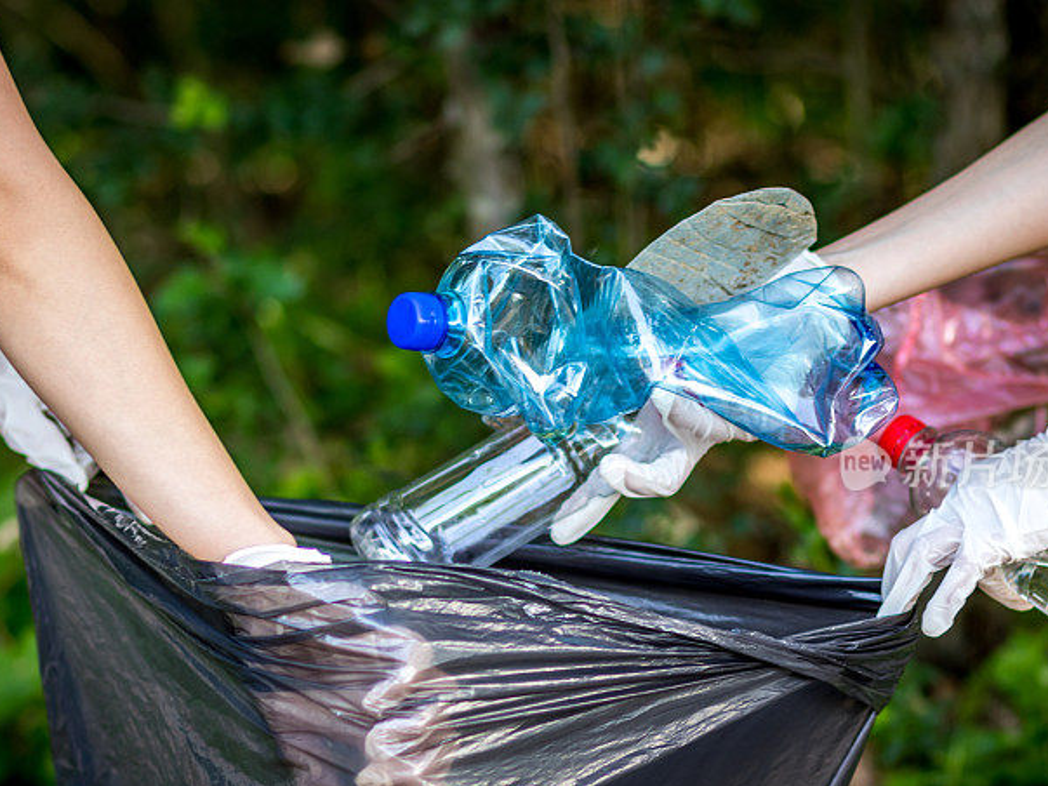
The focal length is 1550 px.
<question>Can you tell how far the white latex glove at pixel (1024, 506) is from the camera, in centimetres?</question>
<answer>85.8</answer>
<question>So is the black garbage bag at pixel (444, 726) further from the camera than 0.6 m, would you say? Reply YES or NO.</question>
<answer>YES</answer>
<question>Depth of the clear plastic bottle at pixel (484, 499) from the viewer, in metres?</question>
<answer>0.953</answer>
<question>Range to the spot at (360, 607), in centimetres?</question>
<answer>80.7</answer>
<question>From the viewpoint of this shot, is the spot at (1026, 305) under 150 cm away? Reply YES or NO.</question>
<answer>YES</answer>
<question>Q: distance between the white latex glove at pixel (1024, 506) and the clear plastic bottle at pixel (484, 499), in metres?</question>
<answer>0.317</answer>
